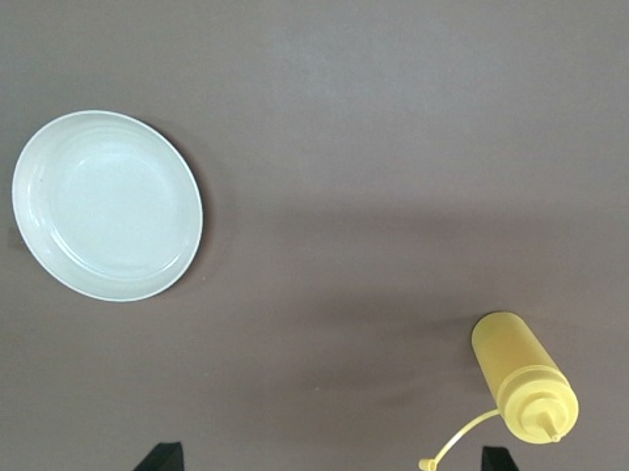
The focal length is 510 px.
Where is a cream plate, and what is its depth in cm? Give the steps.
Pixel: (106, 199)
Opposite edges: (36, 134), (178, 276)
Size in the image = sqrt((178 - 36)^2 + (276 - 134)^2) = 201 px
Actual size ≈ 19.9 cm
Distance from the camera = focal length * actual size / size in the image = 510 * 19.9 / 201 = 50.5 cm
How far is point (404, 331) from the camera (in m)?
0.577
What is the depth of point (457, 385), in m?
0.595
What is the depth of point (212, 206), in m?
0.544
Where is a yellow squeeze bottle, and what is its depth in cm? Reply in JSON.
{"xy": [533, 397], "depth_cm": 40.7}
